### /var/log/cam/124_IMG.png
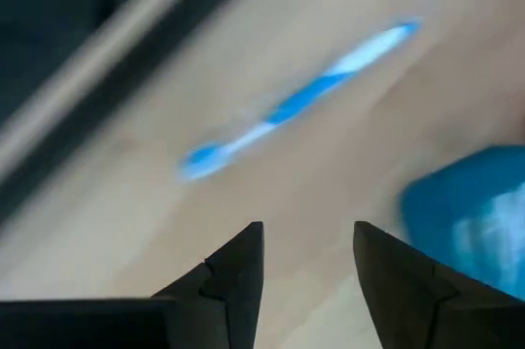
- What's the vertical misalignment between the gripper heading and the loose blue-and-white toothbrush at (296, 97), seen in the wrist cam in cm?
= up by 3.5
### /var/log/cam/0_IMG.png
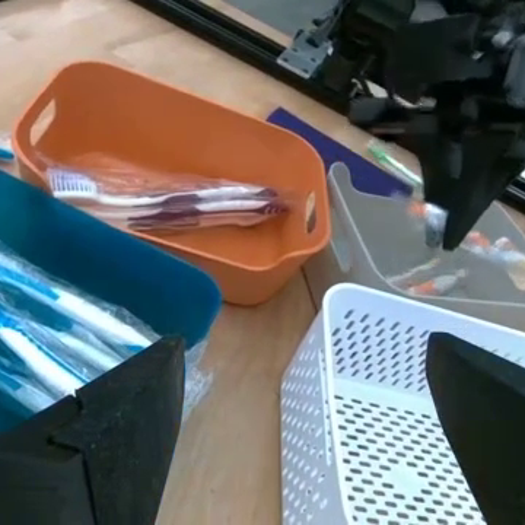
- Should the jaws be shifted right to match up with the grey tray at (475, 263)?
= Yes.
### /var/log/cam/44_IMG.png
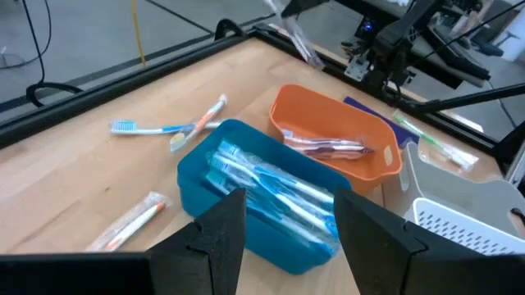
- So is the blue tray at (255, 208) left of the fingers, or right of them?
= left
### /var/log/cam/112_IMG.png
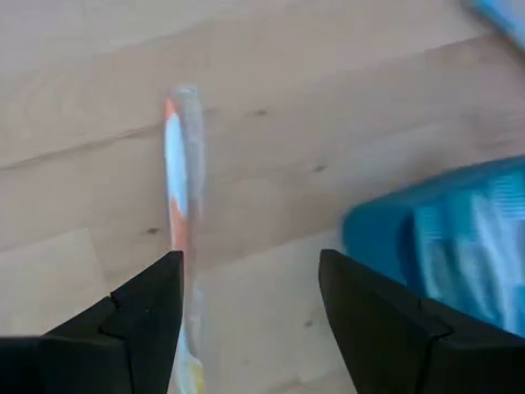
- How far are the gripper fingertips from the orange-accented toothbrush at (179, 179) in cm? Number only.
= 11.5
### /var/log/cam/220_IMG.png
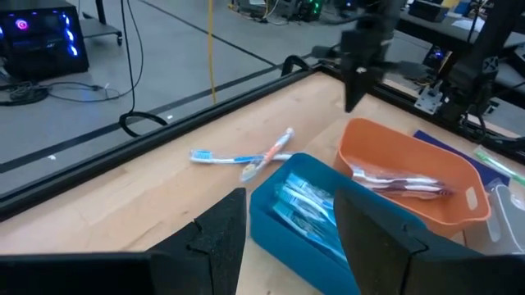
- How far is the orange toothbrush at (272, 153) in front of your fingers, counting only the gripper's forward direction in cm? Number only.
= 31.5
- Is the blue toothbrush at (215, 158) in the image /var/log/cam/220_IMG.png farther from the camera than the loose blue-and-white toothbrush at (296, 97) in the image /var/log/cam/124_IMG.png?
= Yes.
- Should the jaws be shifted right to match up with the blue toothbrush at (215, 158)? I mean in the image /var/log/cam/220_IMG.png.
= No.
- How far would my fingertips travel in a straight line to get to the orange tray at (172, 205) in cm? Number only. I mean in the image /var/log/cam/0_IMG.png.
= 25.4
